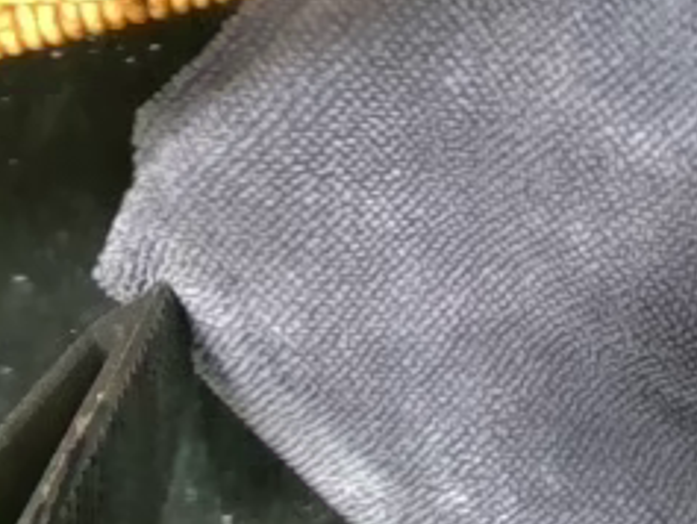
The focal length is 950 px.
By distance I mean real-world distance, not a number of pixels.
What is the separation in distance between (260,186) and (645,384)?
0.050 meters

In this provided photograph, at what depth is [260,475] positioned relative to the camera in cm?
14.1

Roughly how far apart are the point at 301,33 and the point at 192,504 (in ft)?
0.239

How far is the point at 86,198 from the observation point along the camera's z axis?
0.453ft

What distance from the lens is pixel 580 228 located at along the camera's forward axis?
0.107 metres

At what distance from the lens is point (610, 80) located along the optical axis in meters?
0.104

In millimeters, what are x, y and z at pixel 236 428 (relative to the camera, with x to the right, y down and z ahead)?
(-16, 24, 141)

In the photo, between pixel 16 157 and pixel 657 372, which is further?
pixel 16 157

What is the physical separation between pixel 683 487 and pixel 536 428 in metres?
0.020

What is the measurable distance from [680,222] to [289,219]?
0.044 meters

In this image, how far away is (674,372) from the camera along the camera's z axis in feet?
0.359

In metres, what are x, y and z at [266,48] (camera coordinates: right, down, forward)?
(-0.009, -0.023, 0.108)

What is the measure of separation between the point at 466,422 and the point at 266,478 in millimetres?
42

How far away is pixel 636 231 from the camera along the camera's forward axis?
0.348 ft

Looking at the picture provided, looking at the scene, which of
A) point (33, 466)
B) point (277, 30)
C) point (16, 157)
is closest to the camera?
point (33, 466)

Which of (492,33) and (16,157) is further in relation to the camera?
(16,157)

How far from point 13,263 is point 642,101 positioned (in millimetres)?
89

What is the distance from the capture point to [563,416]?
11.0 centimetres

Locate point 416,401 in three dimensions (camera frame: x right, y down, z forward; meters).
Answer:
(0.008, 0.017, 0.112)

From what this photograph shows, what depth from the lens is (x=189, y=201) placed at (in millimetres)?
111

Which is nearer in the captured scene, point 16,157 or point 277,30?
point 277,30

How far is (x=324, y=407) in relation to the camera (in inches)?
4.55

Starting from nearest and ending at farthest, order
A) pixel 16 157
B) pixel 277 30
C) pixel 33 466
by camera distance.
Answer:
1. pixel 33 466
2. pixel 277 30
3. pixel 16 157
